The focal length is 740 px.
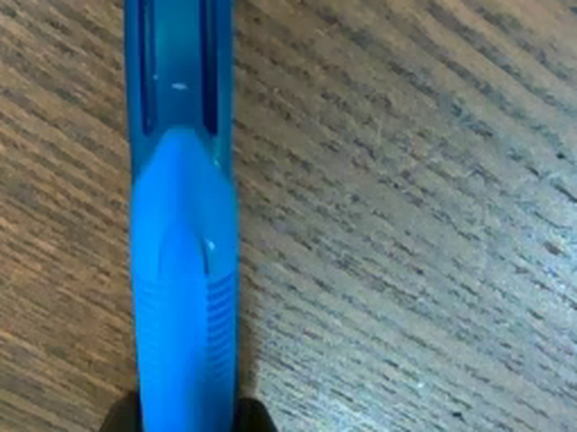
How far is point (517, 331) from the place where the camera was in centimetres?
9.8

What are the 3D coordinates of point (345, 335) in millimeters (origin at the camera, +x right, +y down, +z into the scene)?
(7, 15, 96)

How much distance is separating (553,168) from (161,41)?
0.048 metres

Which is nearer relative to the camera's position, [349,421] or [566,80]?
[566,80]

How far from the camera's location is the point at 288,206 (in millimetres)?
85

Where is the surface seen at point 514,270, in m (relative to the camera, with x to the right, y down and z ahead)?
(0.027, 0.006, 0.093)

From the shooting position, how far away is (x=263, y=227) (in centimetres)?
8.6

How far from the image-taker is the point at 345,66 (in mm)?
78

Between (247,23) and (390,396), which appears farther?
(390,396)

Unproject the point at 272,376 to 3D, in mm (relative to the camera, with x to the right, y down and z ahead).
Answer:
(-2, 21, 98)

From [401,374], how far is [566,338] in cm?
2.1

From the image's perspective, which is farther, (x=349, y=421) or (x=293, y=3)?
(x=349, y=421)

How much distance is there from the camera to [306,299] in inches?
3.63

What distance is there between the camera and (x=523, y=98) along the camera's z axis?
0.082 metres

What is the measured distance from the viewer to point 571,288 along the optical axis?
0.313ft

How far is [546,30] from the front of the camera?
0.079 meters

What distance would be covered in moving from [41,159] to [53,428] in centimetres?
4.1

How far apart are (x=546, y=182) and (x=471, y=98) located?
0.56 inches

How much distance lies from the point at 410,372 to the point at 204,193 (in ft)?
0.149

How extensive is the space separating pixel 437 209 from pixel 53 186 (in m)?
0.044

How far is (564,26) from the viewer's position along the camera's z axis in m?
0.079
